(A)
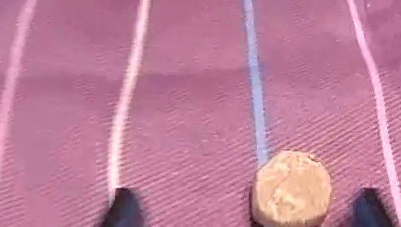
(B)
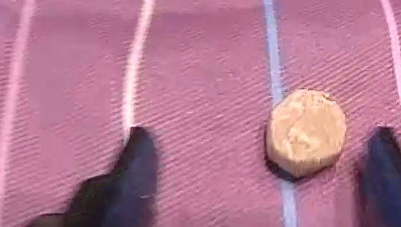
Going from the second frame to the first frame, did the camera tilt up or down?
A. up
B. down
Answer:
A. up
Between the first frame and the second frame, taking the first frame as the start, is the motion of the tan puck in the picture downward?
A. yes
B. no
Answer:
B. no
